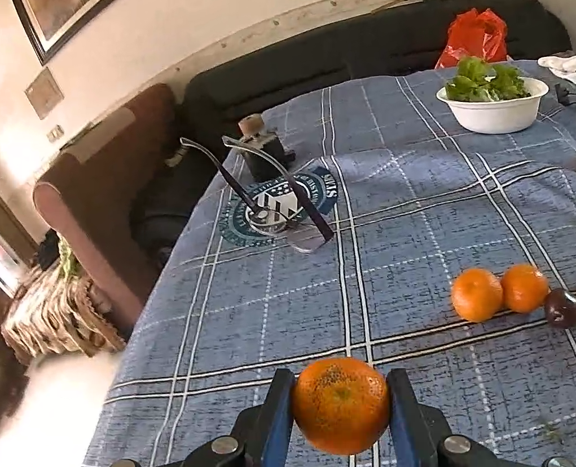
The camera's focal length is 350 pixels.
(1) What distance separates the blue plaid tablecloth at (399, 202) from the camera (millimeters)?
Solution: 347 mm
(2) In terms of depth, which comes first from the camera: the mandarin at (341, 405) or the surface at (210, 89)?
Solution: The mandarin at (341, 405)
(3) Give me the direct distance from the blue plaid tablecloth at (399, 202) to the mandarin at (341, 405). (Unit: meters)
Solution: 0.286 m
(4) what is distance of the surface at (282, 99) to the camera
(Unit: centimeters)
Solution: 154.9 cm
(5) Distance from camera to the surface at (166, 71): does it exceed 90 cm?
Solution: Yes
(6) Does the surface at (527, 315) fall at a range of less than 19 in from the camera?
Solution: Yes
